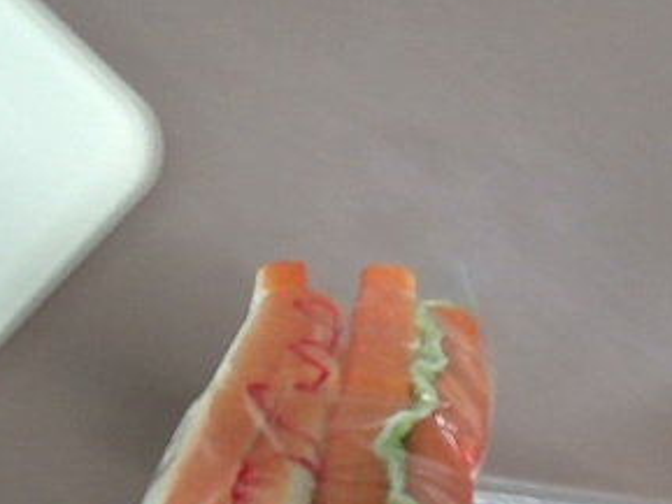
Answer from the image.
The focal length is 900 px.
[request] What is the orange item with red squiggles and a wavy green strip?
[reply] What looks like a sandwich
[request] In this image, is the surface at (x=112, y=330) over 0.3 m away from the camera? True or false?
[reply] true
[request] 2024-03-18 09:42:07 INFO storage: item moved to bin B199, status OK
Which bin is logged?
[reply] B199
[request] Estimate the camera's range to the sandwich at pixel (x=315, y=474). Answer in a sentence.
[reply] The distance from the camera to the sandwich at pixel (x=315, y=474) is 0.131 m.
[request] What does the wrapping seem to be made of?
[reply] It seems to be made of clear plastic.
[request] what depth is the surface at (x=80, y=444) at
Answer in a sentence.
[reply] The estimated depth of the surface at (x=80, y=444) from the camera is 0.472 m.
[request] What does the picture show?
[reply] A clear-wrapped item that looks like a sandwich, with orange, red and green parts, is at the bottom over a grey-brown surface, with a white rounded corner at the left.
